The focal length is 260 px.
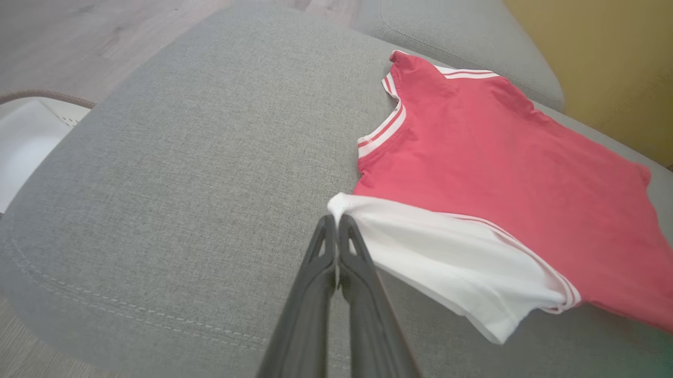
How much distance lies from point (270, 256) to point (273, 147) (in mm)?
99

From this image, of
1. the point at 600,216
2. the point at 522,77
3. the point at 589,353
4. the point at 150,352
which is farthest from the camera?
the point at 522,77

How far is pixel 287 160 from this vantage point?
0.744ft

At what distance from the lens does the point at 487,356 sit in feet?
0.65

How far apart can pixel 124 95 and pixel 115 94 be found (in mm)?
12

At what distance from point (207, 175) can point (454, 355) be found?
0.783 ft

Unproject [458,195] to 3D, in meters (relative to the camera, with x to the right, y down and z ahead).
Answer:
(0.116, -0.005, 0.242)

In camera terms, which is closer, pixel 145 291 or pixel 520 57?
pixel 145 291

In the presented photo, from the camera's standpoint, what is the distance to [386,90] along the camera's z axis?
1.041ft

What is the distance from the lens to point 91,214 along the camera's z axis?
0.570ft

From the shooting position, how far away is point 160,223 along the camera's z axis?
18.1 cm

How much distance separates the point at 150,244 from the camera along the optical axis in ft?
0.57

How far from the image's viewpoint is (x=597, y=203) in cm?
29.5

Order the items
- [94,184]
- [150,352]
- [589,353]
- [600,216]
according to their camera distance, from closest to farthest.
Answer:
[150,352]
[94,184]
[589,353]
[600,216]

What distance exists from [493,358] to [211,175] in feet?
0.88

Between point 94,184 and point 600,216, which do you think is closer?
point 94,184

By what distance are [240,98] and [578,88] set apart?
87.6 cm

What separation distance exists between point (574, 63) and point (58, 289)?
43.40 inches

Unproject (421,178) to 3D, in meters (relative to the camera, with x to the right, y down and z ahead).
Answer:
(0.080, -0.021, 0.242)

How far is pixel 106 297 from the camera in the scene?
6.14 inches

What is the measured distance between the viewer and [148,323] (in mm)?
157

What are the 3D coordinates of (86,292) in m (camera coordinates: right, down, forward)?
(-0.157, 0.058, 0.155)
